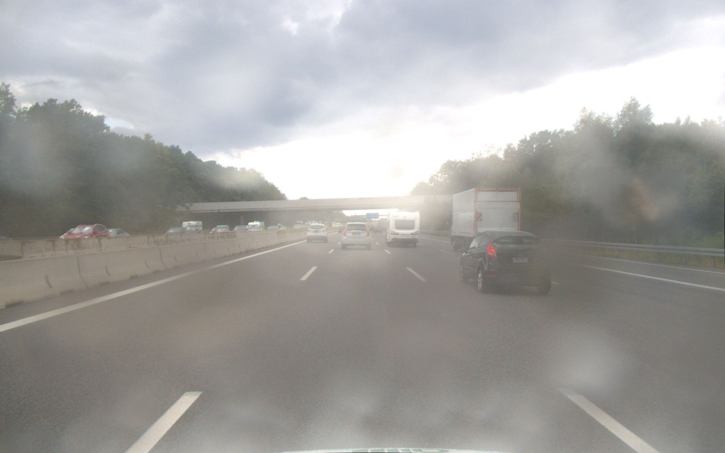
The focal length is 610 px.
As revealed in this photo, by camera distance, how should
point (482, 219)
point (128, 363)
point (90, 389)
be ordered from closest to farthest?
point (90, 389) < point (128, 363) < point (482, 219)

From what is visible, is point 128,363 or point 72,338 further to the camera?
point 72,338

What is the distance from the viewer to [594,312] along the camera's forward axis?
11497 mm

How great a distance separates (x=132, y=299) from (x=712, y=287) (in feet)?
49.1

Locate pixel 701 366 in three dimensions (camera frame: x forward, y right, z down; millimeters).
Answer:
(7056, 3850, 1583)

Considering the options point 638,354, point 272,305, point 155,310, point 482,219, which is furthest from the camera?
point 482,219

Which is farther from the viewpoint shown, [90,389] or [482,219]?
[482,219]

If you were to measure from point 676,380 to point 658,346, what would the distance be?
1885 mm

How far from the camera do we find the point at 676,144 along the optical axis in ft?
204

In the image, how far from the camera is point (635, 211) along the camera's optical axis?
1519 inches

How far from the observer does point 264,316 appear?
10.7 metres

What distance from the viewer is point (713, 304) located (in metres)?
13.1

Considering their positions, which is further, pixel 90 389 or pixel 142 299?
pixel 142 299

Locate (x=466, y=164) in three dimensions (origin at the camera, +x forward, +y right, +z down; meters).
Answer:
(32.25, 5.17, -2.94)

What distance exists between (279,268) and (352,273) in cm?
397

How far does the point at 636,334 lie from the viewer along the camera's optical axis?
9.19 m

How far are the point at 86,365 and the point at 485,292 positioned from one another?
8.42 m

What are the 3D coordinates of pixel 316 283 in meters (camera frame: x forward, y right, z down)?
(17.09, -1.44, 1.62)

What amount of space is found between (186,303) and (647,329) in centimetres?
866

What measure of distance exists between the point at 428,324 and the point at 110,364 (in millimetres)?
5079

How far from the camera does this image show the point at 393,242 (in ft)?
146

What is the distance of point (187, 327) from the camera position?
9376 mm

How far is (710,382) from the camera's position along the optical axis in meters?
6.31
